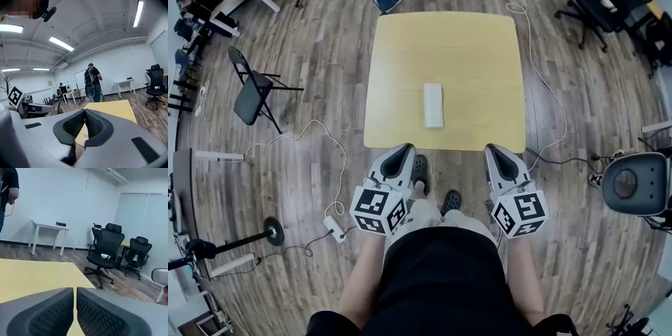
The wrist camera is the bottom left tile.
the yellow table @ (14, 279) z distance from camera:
52 cm
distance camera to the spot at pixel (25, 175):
229 cm
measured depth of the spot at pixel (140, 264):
292 cm
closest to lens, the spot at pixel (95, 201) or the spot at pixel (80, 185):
the spot at pixel (80, 185)
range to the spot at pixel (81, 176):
316 cm
